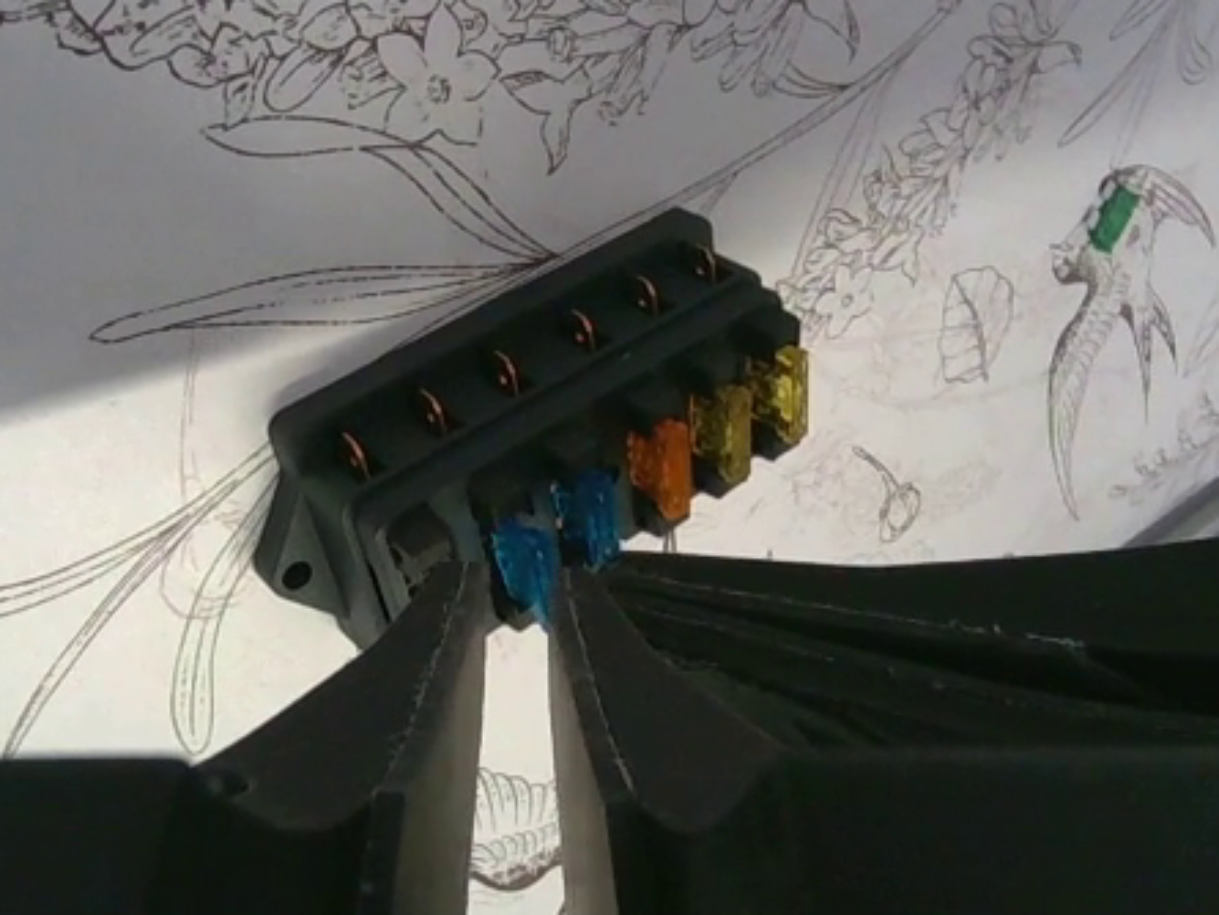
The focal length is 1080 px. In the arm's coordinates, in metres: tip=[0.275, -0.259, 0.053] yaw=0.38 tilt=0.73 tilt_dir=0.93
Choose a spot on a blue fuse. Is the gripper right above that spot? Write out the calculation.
Blue fuse: pixel (524, 549)
Spot straight below the gripper: (391, 514)
Gap right in the image ≈ 0.018 m
Gap up in the image ≈ -0.008 m
Image right, in the arm's axes = (cos(yaw), sin(yaw)) = (cos(0.38), sin(0.38)) = (0.929, 0.371)
Image up, in the arm's axes = (-sin(yaw), cos(yaw)) = (-0.371, 0.929)
Move = gap right · image right + gap up · image up = 0.018 · (0.929, 0.371) + (-0.008) · (-0.371, 0.929) = (0.020, -0.001) m
Goal = tip + move = (0.275, -0.259) + (0.020, -0.001) = (0.295, -0.260) m
Length of the move = √(0.020² + (-0.001)²) = 0.02002 m
Lined up (within 0.02 m)? 0.02002 ≥ 0.02, so no
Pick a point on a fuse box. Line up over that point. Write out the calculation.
Fuse box: pixel (554, 425)
Spot straight below the gripper: (391, 514)
Gap right in the image ≈ 0.030 m
Gap up in the image ≈ 0.006 m
Image right, in the arm's axes = (cos(yaw), sin(yaw)) = (cos(0.38), sin(0.38)) = (0.929, 0.371)
Image up, in the arm's axes = (-sin(yaw), cos(yaw)) = (-0.371, 0.929)
Move = gap right · image right + gap up · image up = 0.030 · (0.929, 0.371) + 0.006 · (-0.371, 0.929) = (0.026, 0.017) m
Goal = tip + move = (0.275, -0.259) + (0.026, 0.017) = (0.301, -0.242) m
Length of the move = √(0.026² + 0.017²) = 0.031 m
Lined up to begin with (within 0.02 m)? 0.031 ≥ 0.02, so no
